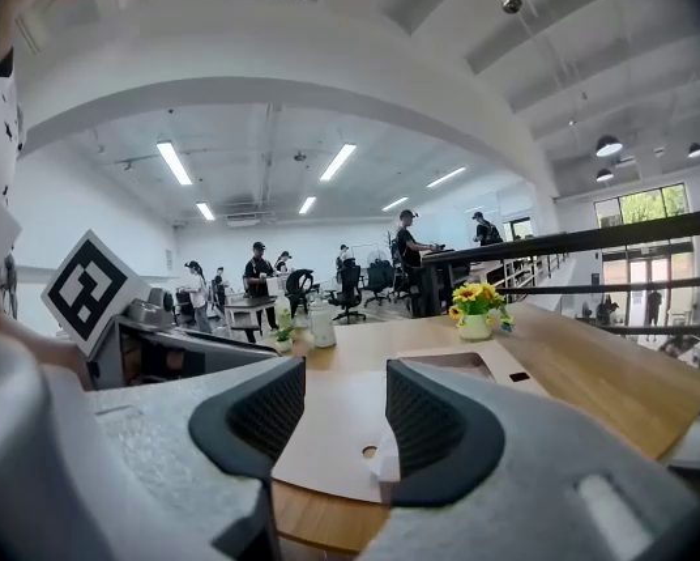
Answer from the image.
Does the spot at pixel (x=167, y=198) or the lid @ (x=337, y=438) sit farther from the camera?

The spot at pixel (x=167, y=198).

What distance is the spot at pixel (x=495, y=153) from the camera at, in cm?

About 191.0 centimeters.

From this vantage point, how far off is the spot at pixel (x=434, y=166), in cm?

About 446.5 centimeters.

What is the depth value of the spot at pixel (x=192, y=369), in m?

About 0.113 meters.

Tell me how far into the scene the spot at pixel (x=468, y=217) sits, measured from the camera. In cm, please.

About 483.7 centimeters.

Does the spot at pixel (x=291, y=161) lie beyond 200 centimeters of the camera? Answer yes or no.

Yes.

